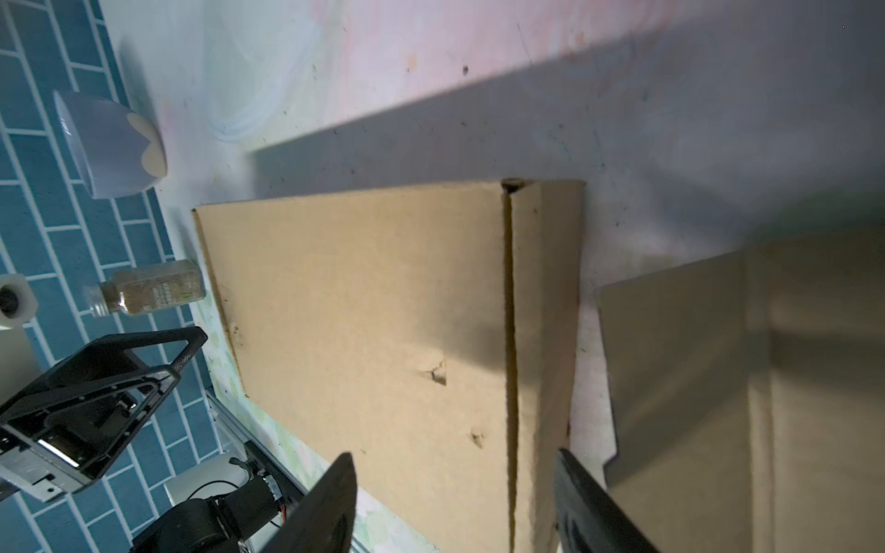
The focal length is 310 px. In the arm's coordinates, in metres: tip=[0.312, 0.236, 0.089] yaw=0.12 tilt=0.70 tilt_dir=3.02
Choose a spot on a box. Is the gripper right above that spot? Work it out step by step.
Box: at (398, 300)
Where the gripper would land: (487, 424)
Gap right in the image ≈ -0.042 m
Gap up in the image ≈ 0.034 m
Image right, in the arm's axes = (cos(yaw), sin(yaw)) = (cos(0.12), sin(0.12)) = (0.993, 0.120)
Image up, in the arm's axes = (-sin(yaw), cos(yaw)) = (-0.120, 0.993)
Move = gap right × image right + gap up × image up = -0.042 × (0.993, 0.120) + 0.034 × (-0.120, 0.993) = (-0.046, 0.029) m
Target = tip + move = (0.312, 0.236) + (-0.046, 0.029) = (0.266, 0.265) m
Distance to move = √((-0.046)² + 0.029²) = 0.054 m
Lined up (within 0.02 m)? 0.054 ≥ 0.02, so no
